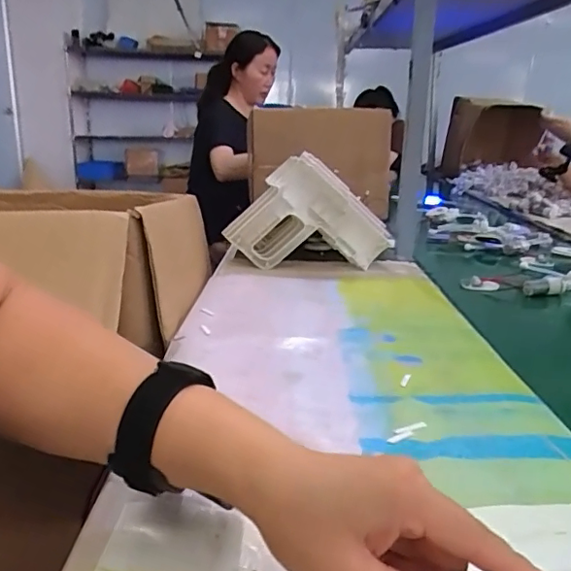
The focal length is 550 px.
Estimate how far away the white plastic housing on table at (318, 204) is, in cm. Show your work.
Edge pixels: (267, 178), (365, 270)
Actual size ≈ 22.4 cm
Apparent size = √((365 − 267)² + (270 − 178)²) = 134 px
Distance from the camera = focal length × actual size ÷ apparent size = 550 × 22.4 ÷ 134 = 91.9 cm
